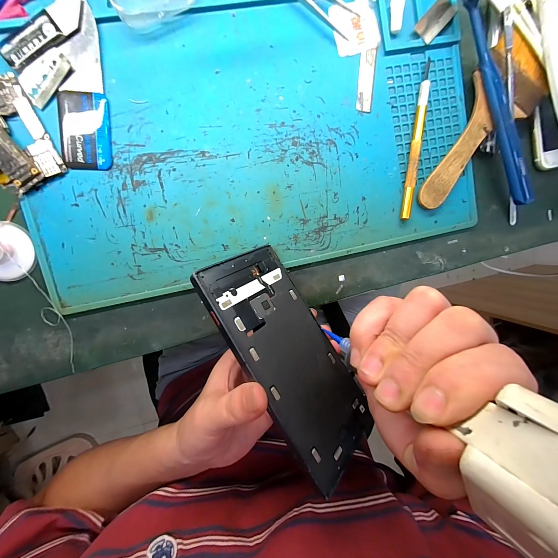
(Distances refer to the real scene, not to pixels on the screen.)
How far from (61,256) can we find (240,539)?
0.263 metres

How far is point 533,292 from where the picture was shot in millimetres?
797

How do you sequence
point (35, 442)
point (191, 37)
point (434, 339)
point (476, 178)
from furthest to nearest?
point (35, 442) → point (476, 178) → point (191, 37) → point (434, 339)

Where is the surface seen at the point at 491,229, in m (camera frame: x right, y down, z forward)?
(0.208, -0.048, 0.245)

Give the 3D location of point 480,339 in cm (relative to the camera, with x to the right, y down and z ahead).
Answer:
(8.7, 2.6, 10.8)

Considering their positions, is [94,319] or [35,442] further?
[35,442]

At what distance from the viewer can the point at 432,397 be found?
0.098 meters

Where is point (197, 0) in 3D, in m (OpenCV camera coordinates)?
(-0.062, -0.209, 0.188)

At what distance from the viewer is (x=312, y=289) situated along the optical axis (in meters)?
0.230

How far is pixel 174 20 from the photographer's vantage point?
19.2cm

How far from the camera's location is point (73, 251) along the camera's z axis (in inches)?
7.95

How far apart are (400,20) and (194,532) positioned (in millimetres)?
445

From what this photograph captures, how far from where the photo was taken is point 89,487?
245mm

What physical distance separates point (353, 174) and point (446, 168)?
0.268 feet

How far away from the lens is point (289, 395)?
167 mm

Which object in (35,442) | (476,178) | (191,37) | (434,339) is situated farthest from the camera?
(35,442)

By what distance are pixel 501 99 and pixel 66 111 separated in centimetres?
34.7

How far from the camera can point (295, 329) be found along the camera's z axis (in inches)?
7.61

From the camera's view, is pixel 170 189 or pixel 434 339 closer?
pixel 434 339

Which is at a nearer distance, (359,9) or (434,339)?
(434,339)

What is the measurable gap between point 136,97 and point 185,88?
38mm

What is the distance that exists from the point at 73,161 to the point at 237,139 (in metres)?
0.127

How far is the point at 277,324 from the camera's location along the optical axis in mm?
186
